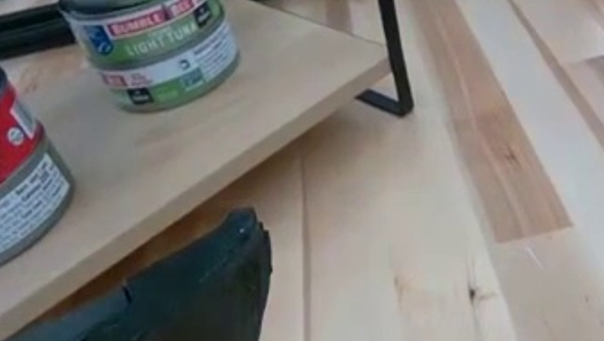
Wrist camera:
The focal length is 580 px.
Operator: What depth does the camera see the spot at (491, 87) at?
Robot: roughly 36.2 cm
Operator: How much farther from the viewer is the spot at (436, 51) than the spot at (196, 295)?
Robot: roughly 33.5 cm
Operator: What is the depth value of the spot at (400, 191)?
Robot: roughly 31.3 cm
